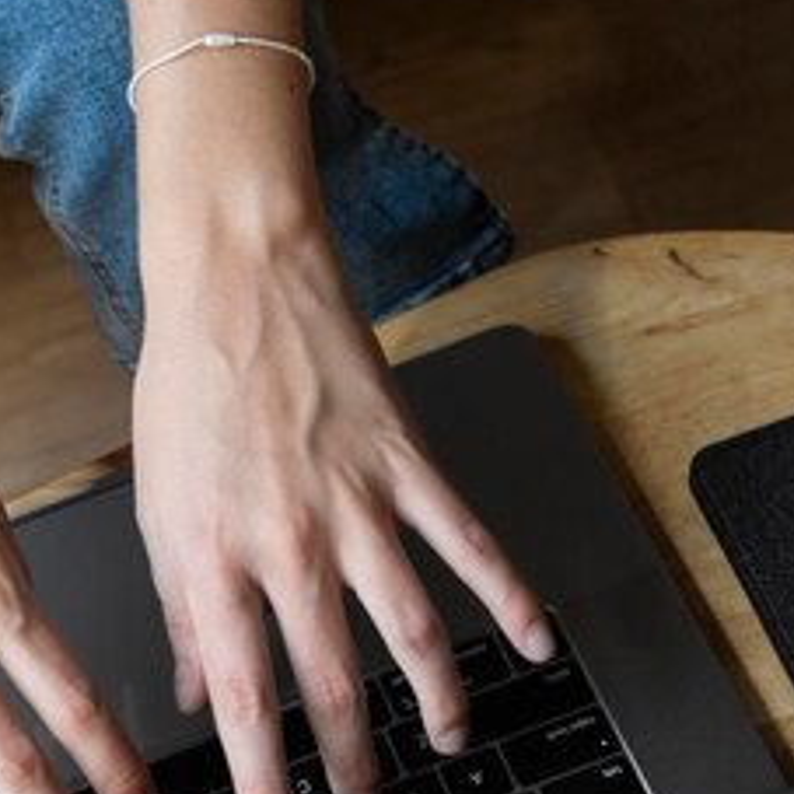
Prompt: How far do you reckon the laptop trackpad seen at (99, 638) is from the silver bracelet seen at (218, 47)? Report lengths in millimeters.
Response: Estimated: 177 millimetres.

